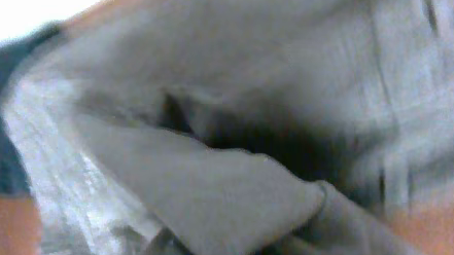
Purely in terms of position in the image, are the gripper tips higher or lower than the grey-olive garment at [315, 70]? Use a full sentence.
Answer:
In the image, the gripper tips appear lower than the grey-olive garment at [315, 70].
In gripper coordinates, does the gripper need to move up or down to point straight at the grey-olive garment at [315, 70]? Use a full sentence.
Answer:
In the gripper's frame, the vertical direction toward the grey-olive garment at [315, 70] is down.
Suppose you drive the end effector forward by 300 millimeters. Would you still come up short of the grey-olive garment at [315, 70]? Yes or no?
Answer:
no
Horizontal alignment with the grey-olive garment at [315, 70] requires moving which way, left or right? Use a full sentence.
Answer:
Relative to the gripper, the grey-olive garment at [315, 70] is on the right.
